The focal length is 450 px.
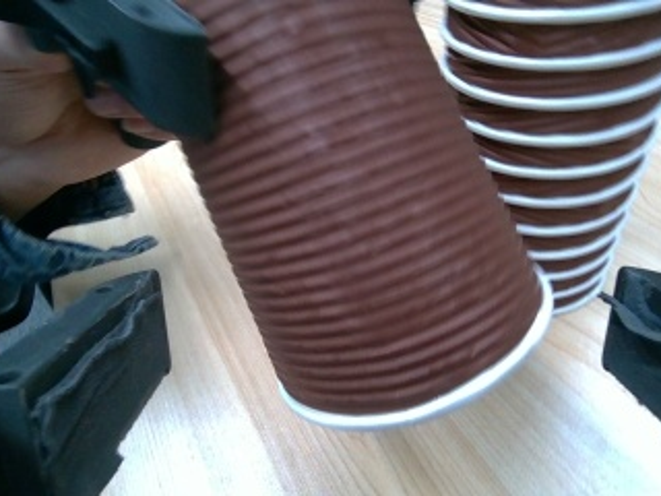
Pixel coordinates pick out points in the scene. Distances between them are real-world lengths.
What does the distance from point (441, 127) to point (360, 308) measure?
0.045m

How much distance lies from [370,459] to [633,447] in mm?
107

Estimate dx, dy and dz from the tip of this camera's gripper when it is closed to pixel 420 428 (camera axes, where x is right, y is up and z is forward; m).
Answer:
(0.027, -0.074, 0.085)

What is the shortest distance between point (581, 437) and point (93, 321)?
0.635 ft

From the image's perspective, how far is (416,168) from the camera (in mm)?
96

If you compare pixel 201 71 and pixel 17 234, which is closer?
pixel 201 71

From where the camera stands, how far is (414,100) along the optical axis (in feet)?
0.317

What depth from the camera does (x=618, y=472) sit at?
0.562ft

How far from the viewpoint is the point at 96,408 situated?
2.52 inches

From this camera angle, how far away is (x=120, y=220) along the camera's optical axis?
36.0 cm

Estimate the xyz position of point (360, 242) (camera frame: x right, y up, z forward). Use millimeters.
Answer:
(7, 1, 96)

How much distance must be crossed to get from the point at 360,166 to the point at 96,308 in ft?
0.182

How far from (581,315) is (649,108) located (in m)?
0.108

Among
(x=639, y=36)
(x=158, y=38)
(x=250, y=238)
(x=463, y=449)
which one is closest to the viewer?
(x=158, y=38)

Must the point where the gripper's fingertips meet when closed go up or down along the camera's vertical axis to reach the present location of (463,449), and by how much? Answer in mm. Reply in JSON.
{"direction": "down", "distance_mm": 79}

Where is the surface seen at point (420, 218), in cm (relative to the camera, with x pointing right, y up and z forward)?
(2.0, 0.6, 9.7)

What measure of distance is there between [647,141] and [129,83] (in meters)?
0.182

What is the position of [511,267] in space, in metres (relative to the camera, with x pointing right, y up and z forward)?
(0.044, -0.005, 0.108)

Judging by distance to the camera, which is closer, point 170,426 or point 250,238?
point 250,238

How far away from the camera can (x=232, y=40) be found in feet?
0.296

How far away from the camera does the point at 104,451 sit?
66mm

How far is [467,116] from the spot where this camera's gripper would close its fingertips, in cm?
9.9

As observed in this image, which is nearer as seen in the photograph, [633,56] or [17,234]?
[633,56]

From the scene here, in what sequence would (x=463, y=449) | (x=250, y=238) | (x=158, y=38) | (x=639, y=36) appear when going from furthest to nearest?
(x=463, y=449) → (x=639, y=36) → (x=250, y=238) → (x=158, y=38)

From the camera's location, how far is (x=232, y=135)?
9.7cm

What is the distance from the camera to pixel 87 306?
7.4 centimetres

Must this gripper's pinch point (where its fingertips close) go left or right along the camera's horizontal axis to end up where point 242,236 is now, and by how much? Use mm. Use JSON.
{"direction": "left", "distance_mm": 33}
